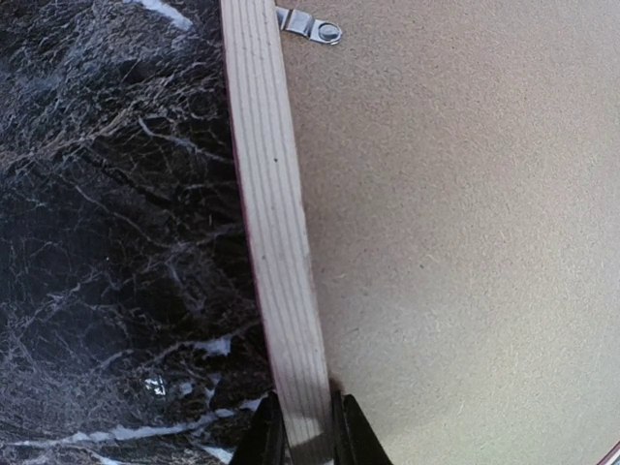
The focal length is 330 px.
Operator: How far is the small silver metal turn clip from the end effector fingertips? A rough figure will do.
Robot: 12cm.
